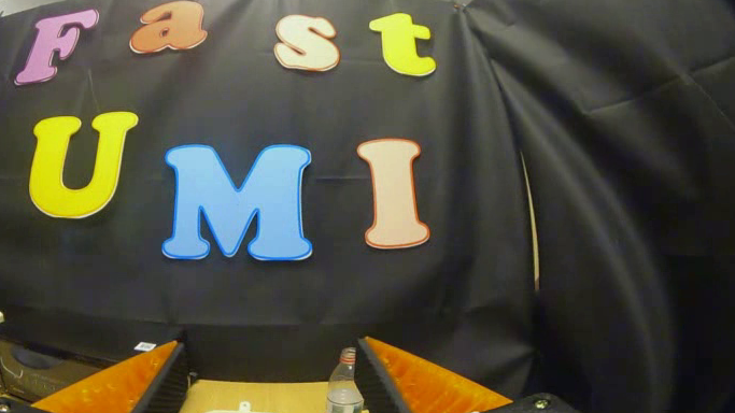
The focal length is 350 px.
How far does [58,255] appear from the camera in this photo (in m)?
0.547

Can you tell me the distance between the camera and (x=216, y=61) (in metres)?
0.750

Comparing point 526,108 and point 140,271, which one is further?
point 526,108

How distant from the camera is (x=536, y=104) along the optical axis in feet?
2.703

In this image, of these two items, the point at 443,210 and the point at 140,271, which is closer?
the point at 140,271

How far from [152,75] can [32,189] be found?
0.461 metres

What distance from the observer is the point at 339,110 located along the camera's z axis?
82.1cm

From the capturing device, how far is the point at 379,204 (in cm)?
80.2

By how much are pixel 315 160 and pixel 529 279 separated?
656mm

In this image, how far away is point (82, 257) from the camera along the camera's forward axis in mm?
570

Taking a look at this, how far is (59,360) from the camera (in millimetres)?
309

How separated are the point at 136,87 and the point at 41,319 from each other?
67.2 centimetres

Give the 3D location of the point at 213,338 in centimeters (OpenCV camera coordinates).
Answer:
(-31.8, 33.5, 64.8)

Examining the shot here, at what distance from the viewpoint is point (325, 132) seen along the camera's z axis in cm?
79.7

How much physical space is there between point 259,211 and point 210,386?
0.474m

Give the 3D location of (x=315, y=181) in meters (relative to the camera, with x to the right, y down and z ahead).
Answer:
(-0.115, -0.065, 0.768)

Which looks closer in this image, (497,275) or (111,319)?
(111,319)

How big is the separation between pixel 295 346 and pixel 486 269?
1.677ft

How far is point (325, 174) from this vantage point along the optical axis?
77.8cm

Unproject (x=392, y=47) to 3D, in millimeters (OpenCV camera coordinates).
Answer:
(102, -521, 920)

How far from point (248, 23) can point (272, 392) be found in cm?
108.4
